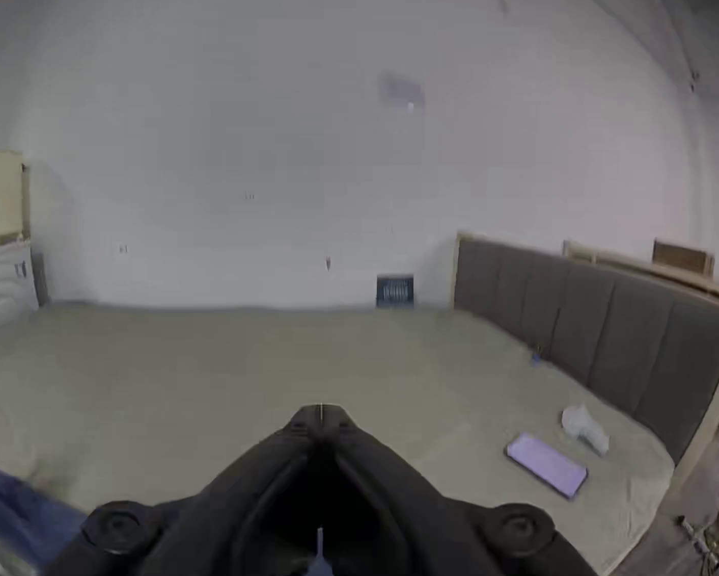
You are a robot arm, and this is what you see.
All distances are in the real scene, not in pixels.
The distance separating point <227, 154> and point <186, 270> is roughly 54.4 centimeters.
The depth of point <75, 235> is 95.1 centimeters.
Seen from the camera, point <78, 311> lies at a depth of 89.2 centimeters.
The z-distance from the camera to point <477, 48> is 110.1 centimeters.
